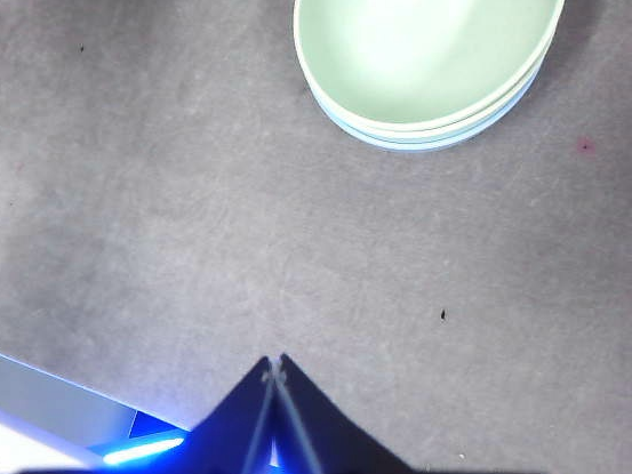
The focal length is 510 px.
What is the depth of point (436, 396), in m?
0.328
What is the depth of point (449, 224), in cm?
33.4
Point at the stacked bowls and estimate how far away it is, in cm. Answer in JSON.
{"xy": [429, 66], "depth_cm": 33.9}
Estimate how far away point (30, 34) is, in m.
0.434
